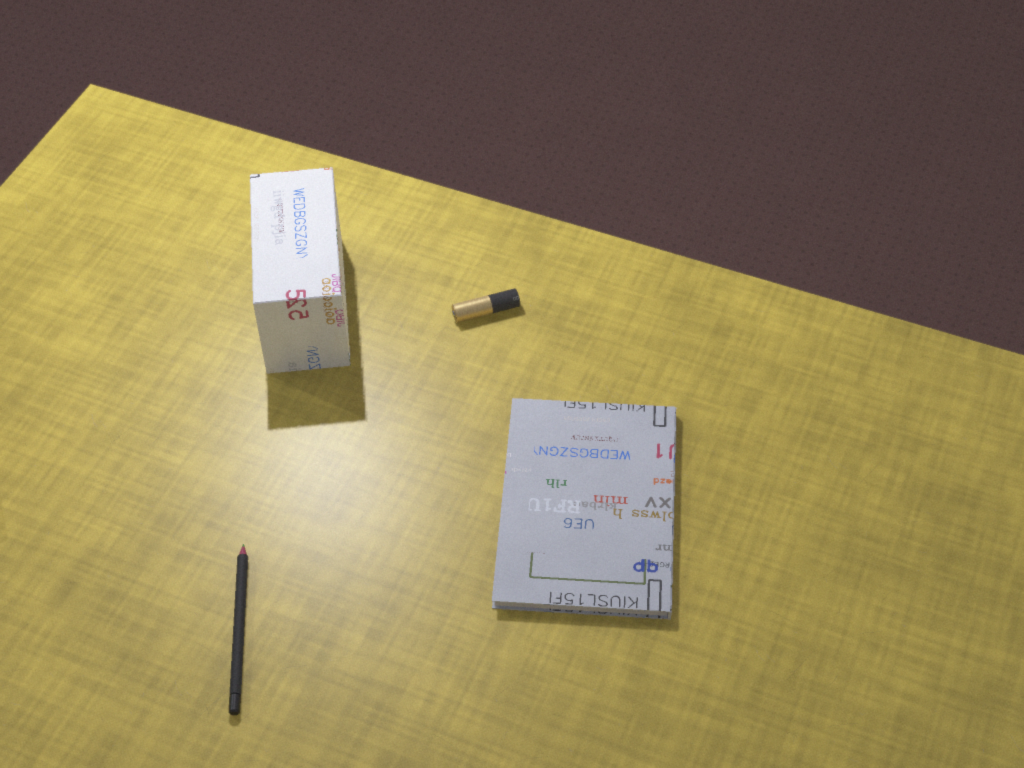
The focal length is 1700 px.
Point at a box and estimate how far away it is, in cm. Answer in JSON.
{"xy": [298, 271], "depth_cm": 120.5}
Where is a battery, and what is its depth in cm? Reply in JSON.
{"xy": [485, 305], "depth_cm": 126.9}
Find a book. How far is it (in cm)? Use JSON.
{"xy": [587, 509], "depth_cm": 115.3}
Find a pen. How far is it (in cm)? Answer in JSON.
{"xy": [238, 633], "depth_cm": 109.7}
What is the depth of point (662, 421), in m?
1.20
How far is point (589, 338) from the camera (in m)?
1.26
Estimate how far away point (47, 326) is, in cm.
127.9
